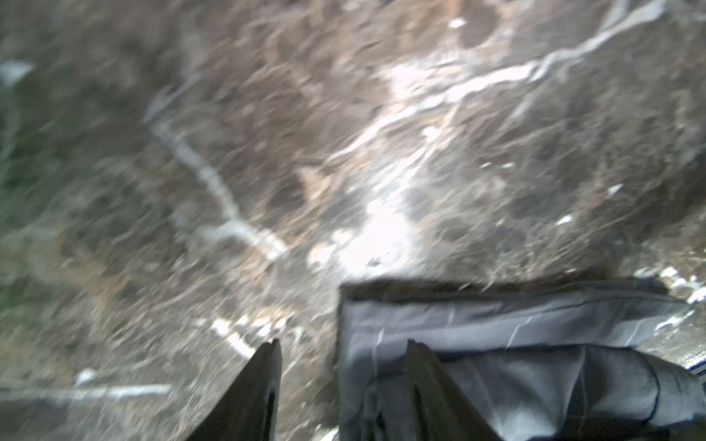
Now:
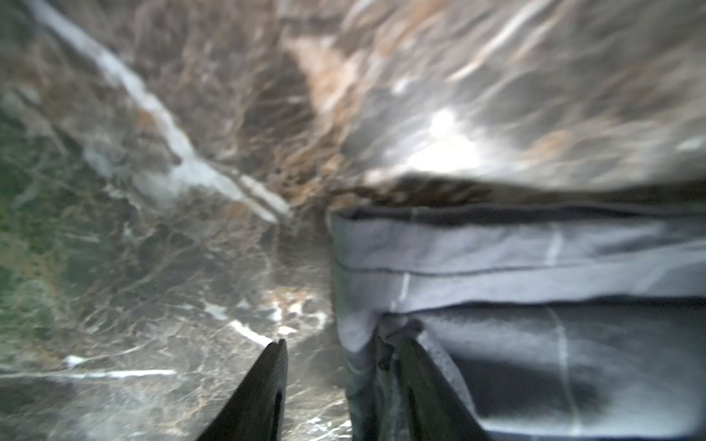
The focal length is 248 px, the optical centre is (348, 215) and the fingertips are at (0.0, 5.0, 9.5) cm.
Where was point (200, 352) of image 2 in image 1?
[197, 367]
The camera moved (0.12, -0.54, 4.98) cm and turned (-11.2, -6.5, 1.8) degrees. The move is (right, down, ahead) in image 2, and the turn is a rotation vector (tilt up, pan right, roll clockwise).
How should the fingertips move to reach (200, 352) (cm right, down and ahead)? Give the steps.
In image 1: (197, 367)
Lens distortion: small
Without the rotation = (197, 367) rotated by (11.2, 6.5, -1.8) degrees = (248, 304)
Parallax in x = 248 - 200 = 48 px
Pixels from centre = 248 - 348 = -100 px
Depth = (focal length * move right - pixels from centre * move ahead) / parallax = (248 * 0.12 - (-100) * 4.98) / 48 = (29.76 - (-498)) / 48 = 527.76 / 48 = 11.0 cm
Right of the camera ≈ -6.6 cm
Down from the camera ≈ 5.7 cm
From the fingertips = (right, down, depth) - fingertips = (-6.6, 5.7, 11.0) - (0.0, 5.0, 9.5) = (-6.6, 0.7, 1.5) cm
Between the fingers? no
